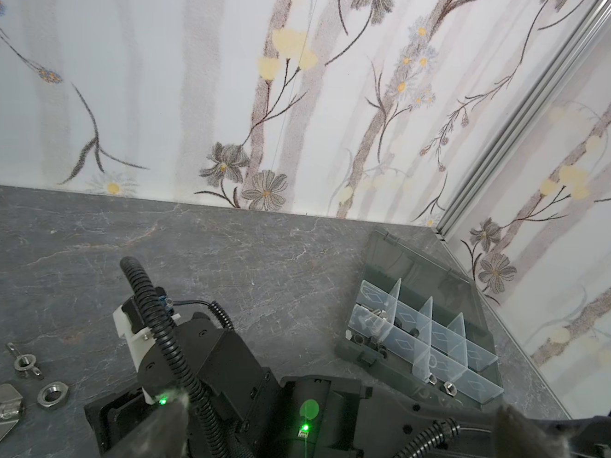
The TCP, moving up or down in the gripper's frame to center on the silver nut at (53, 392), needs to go 0.201 m down.
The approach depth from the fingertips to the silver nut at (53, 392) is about 0.173 m.
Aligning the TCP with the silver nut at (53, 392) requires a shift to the left.
